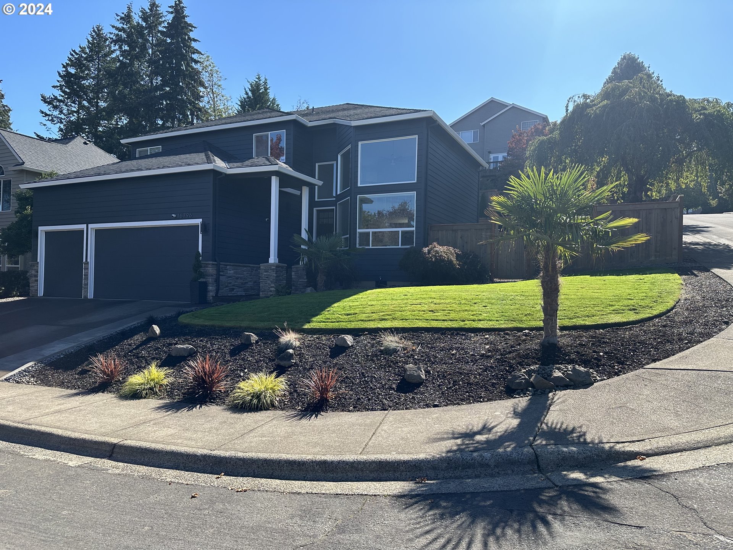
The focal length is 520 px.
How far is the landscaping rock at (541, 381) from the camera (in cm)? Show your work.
Edges: (532, 376), (554, 388)
True span ≈ 30.8 cm
Span in pixels = √((554 − 532)² + (388 − 376)²) = 25 px
Distance = focal length × true span / span in pixels = 520 × 30.8 / 25 = 640.6 cm
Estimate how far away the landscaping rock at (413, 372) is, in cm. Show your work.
Edges: (404, 374), (425, 374)
True span ≈ 28.3 cm
Span in pixels = 425 − 404 = 21 px
Distance = focal length × true span / span in pixels = 520 × 28.3 / 21 = 700.8 cm
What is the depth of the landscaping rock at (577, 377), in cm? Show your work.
Edges: (565, 376), (591, 376)
True span ≈ 31.9 cm
Span in pixels = 591 − 565 = 26 px
Distance = focal length × true span / span in pixels = 520 × 31.9 / 26 = 638.0 cm
